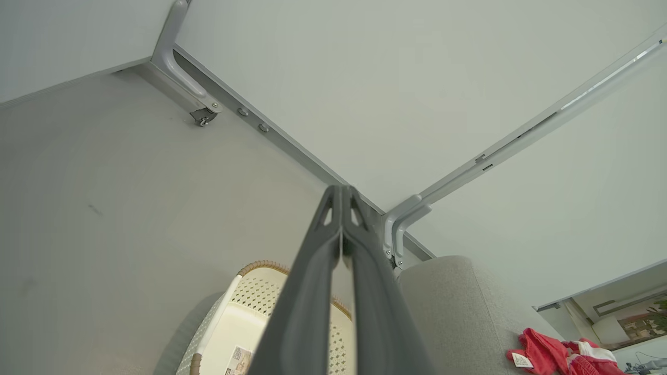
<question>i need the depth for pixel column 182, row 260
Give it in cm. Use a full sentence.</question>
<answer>Measured from the camera, pixel column 182, row 260 is 49.6 cm away.</answer>
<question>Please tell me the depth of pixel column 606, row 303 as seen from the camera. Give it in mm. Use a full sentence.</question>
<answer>The camera is separated from pixel column 606, row 303 by 3383 mm.</answer>
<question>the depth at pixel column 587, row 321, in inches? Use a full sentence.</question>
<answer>Pixel column 587, row 321 sits 140.1 in from the camera.</answer>
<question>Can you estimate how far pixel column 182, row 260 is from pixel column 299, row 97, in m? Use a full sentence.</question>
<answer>The direct distance between pixel column 299, row 97 and pixel column 182, row 260 works out to 0.541 m.</answer>
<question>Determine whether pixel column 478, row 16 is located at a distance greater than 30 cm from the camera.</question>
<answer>yes</answer>
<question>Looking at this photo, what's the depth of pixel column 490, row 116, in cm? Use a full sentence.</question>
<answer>The camera sees pixel column 490, row 116 at a depth of 76.3 cm.</answer>
